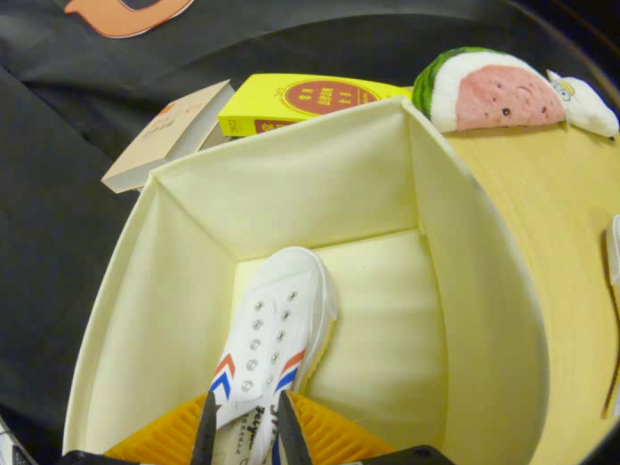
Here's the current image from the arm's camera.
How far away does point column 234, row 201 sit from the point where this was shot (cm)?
Depth: 20.7 centimeters.

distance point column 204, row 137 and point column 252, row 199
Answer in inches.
roughly 8.8 inches

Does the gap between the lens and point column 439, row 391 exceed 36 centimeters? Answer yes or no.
No

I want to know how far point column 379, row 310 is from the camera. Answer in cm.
22.5 centimeters, roughly.

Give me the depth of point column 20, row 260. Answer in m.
That's 0.443 meters.

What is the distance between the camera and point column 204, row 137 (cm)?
Roughly 36.3 centimeters from the viewpoint.

